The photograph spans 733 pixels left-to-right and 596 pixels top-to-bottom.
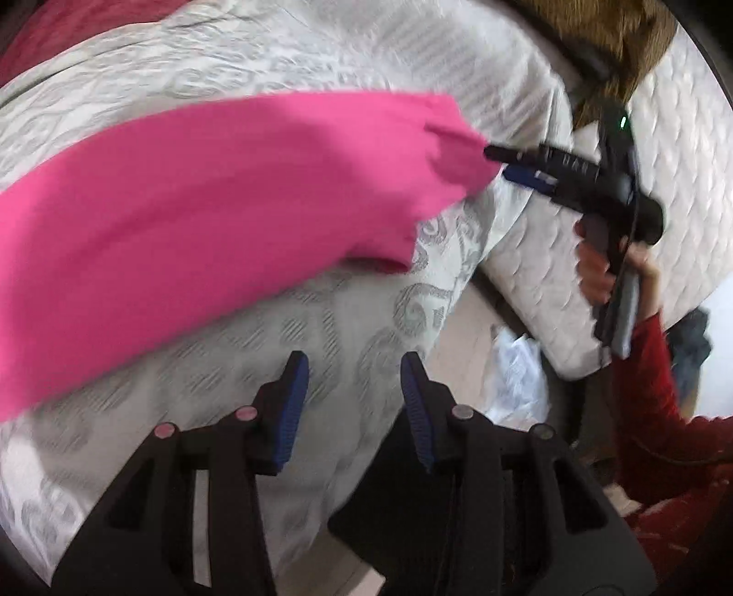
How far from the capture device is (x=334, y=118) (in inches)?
7.64

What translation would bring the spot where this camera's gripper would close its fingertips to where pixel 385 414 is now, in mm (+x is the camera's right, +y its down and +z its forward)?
(15, 28, 12)

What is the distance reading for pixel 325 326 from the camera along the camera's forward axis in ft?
0.45

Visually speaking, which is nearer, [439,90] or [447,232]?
[447,232]

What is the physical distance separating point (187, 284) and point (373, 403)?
109 millimetres

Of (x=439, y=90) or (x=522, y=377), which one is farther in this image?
(x=522, y=377)

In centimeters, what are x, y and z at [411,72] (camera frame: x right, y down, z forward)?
(8.5, -35.6, 33.2)

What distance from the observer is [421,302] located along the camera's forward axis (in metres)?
0.17

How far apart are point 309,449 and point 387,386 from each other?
0.175 feet

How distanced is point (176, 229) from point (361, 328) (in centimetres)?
10.8

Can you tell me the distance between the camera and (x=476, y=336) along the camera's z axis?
2.752 ft

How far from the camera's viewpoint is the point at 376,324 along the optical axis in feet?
0.50

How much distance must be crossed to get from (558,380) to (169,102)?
1367 mm

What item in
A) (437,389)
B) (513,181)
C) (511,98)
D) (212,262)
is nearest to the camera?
(437,389)

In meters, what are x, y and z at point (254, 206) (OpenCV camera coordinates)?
(-0.054, -0.049, 0.137)

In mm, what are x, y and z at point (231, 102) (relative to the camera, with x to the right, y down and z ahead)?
(-91, -142, 152)

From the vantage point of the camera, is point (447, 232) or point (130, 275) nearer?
point (130, 275)

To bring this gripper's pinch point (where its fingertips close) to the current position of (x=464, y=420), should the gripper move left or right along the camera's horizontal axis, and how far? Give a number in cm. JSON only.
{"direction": "right", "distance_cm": 3.2}

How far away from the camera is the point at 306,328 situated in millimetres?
133

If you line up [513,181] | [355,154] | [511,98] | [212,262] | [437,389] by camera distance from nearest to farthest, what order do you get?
[437,389] < [212,262] < [355,154] < [513,181] < [511,98]

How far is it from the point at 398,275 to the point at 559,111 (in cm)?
46.6

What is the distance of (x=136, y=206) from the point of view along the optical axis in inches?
4.06

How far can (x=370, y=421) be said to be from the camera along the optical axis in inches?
5.45

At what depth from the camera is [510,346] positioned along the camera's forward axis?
86.4 centimetres

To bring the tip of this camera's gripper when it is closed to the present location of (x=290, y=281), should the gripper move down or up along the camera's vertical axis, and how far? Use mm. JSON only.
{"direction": "up", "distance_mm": 43}

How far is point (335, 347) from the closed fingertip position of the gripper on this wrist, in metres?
0.02

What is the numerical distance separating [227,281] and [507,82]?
48.9cm
